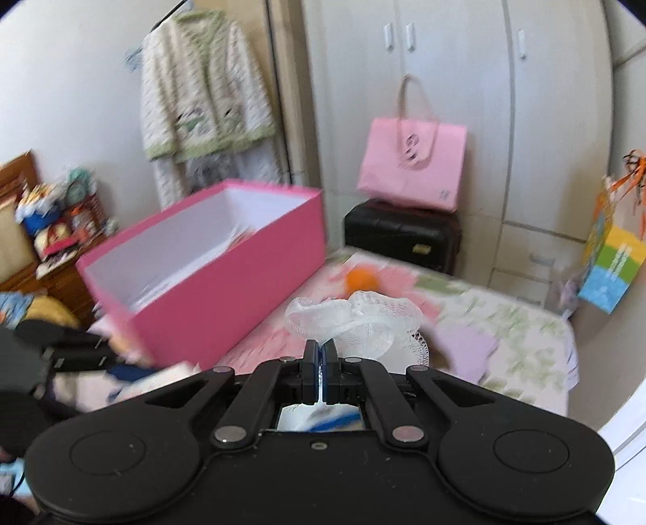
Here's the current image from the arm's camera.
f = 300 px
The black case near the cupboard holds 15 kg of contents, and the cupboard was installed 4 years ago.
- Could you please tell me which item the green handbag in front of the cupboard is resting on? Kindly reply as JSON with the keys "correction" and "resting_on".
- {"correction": "The handbag is pink, not green.", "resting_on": "a black case"}
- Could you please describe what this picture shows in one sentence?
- A black gripper reaches toward a floral-covered surface holding a large open pink box and some fabric items, with a pink bag on a black case, pale cupboards and a hanging garment in the background.
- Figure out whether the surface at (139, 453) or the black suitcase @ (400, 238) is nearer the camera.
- the surface at (139, 453)
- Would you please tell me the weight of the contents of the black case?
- 15 kg
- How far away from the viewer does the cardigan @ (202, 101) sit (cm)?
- approximately 94.6 centimetres
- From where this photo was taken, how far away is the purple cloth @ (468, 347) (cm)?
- approximately 28.9 centimetres
